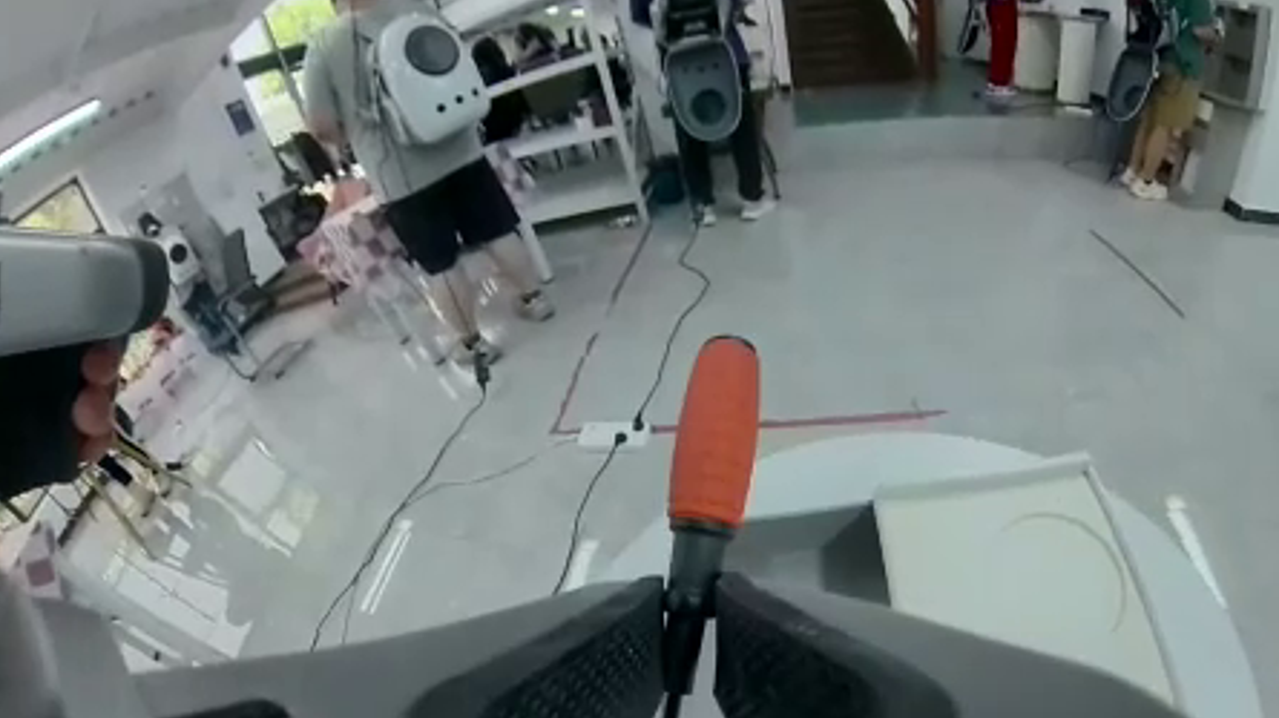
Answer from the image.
**Question:** camera to the hall distance pls
Give it in cm. Tell me briefly.
**Answer:** The estimated depth of the hall from the camera is 155.1 cm.

**Question:** will need to grip the orange handle, how wide is it
Give it in cm. Tell me briefly.
**Answer:** The orange handle is approximately 2.2 cm in width.

**Question:** Please estimate the real-world length of the orange handle, taking its longest visible dimension. Give it in cm. Tell me briefly.
**Answer:** The longest side of the orange handle is approximately 5.3 cm.

**Question:** I want to know how far the orange handle is from the camera. Give it in cm. Tell me briefly.
**Answer:** In this image, the depth of the orange handle is roughly 11.7 cm.

